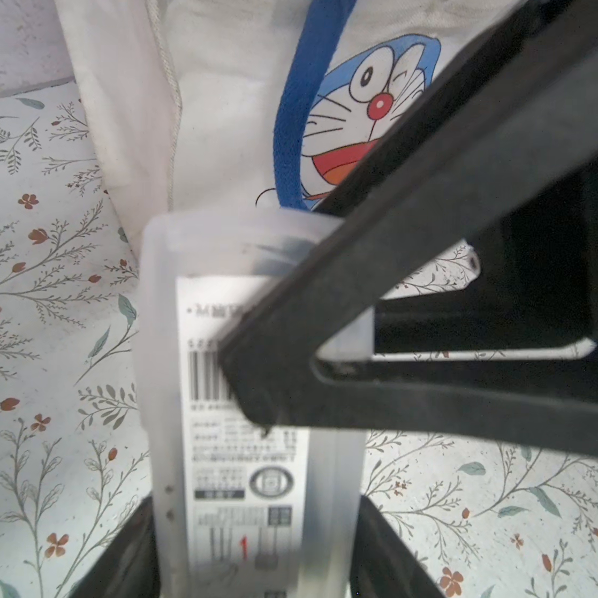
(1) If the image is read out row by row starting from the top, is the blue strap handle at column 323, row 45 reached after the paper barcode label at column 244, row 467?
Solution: no
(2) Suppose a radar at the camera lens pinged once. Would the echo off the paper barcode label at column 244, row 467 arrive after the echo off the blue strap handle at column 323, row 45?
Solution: no
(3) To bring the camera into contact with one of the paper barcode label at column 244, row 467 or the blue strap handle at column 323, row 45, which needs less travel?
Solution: the paper barcode label
